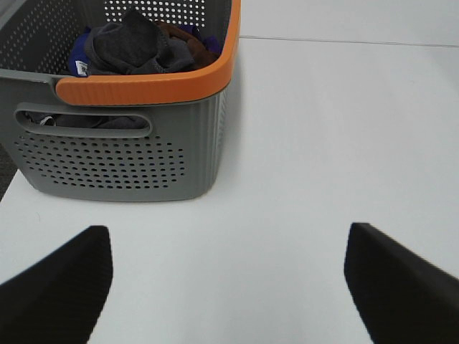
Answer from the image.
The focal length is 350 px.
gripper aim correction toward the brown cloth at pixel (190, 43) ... 4.9 cm left; 4.3 cm up.
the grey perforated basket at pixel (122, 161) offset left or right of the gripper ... 10.5 cm left.
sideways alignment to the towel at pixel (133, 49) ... 11.9 cm left.
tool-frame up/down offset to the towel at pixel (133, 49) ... 3.9 cm up.
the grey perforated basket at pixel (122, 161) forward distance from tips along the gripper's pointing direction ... 23.8 cm.
